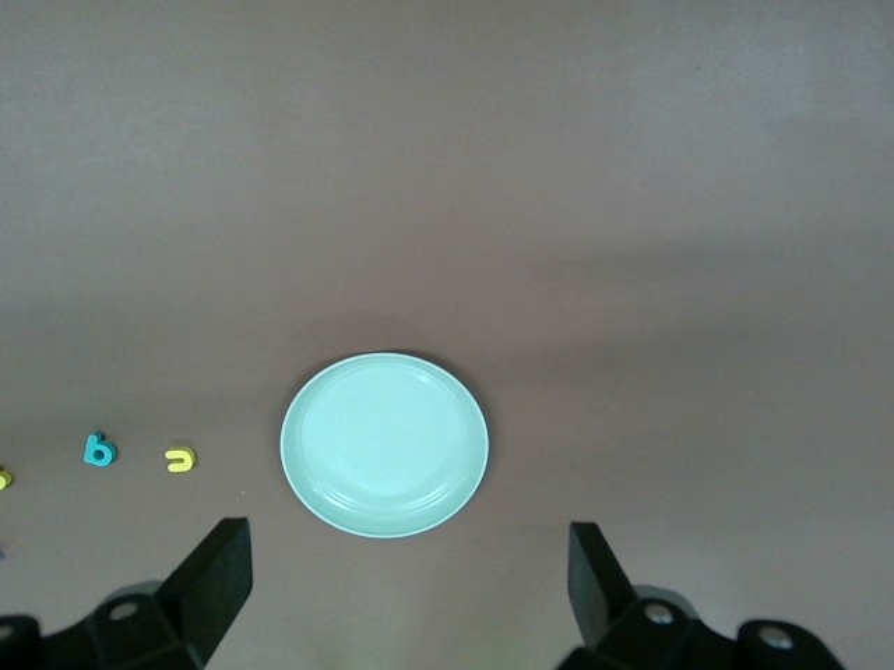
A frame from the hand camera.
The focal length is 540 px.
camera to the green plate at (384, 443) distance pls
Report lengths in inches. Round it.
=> Roughly 21 in from the viewpoint.
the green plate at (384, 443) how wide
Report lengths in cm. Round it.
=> Somewhere near 20 cm.
